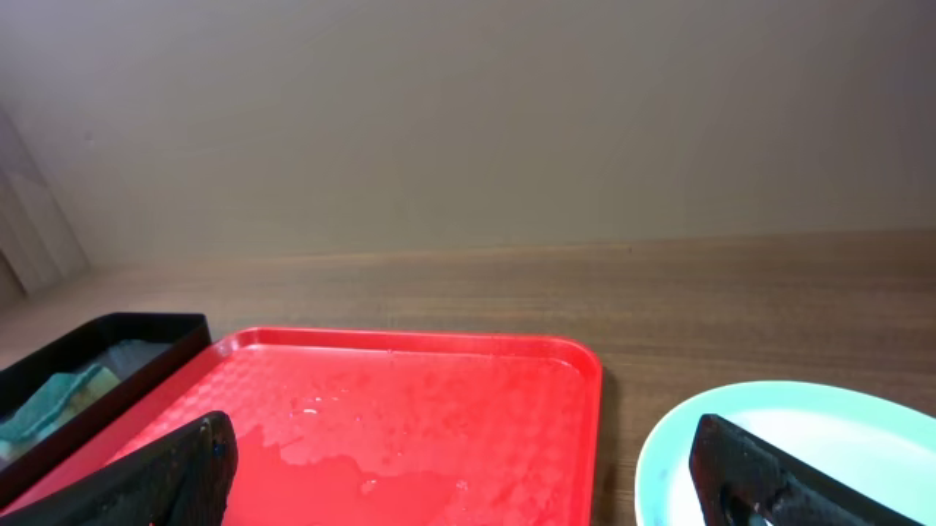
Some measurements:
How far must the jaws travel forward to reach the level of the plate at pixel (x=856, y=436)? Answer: 0.14 m
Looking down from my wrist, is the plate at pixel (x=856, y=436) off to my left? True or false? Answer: false
